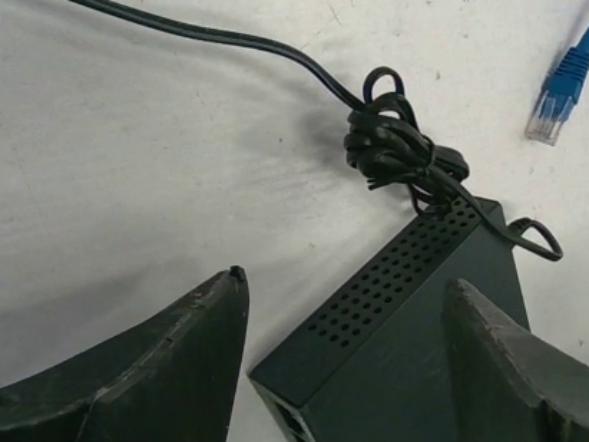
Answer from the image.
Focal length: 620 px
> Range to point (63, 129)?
Roughly 5.6 in.
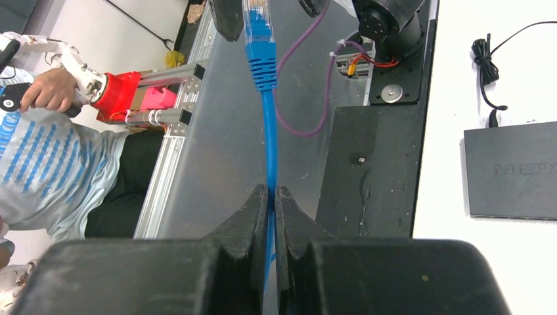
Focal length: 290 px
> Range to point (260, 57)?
Roughly 5.2 in.
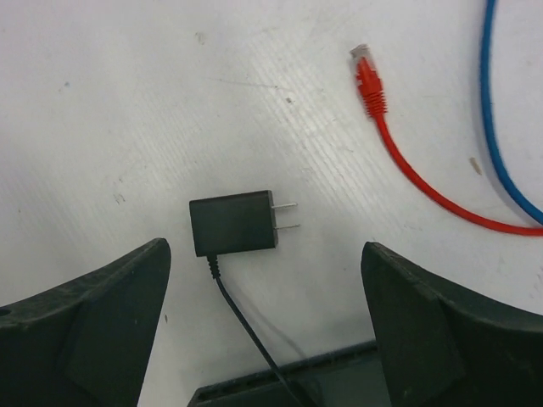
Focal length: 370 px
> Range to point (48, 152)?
Roughly 10.0 in.
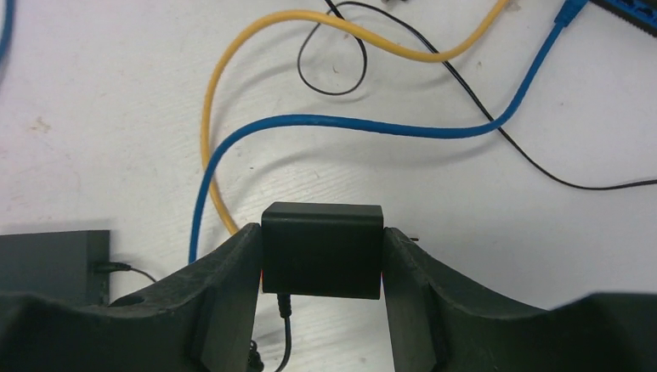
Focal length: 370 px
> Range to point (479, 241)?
Roughly 10.7 in.
